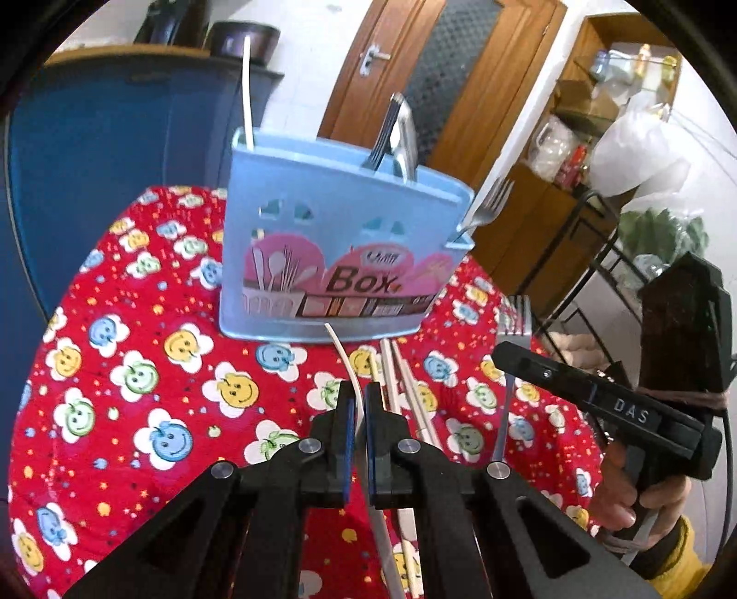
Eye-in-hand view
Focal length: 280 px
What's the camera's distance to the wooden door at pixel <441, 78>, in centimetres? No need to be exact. 94
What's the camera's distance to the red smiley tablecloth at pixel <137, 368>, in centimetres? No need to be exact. 15
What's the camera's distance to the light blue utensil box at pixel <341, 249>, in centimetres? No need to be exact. 17
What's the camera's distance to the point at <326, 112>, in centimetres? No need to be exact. 108
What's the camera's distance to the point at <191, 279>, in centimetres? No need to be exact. 23
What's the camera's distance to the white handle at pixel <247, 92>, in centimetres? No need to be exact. 14
